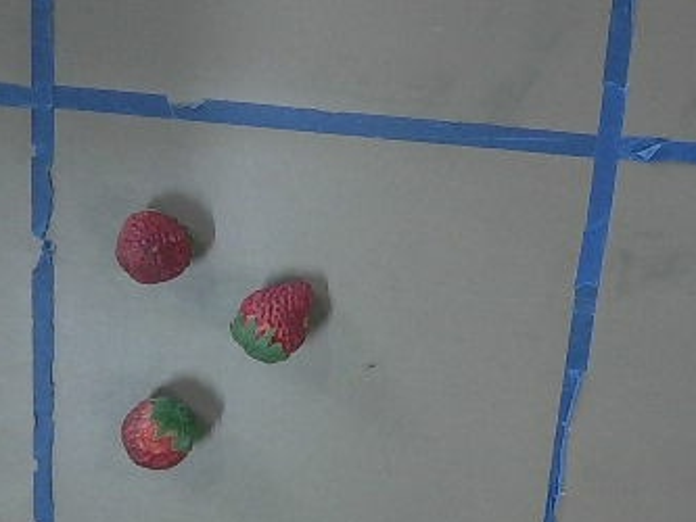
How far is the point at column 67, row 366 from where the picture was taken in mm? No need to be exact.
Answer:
458mm
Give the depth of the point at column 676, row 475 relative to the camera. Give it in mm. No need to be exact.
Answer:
433mm
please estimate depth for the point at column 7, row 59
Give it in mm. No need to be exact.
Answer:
427mm
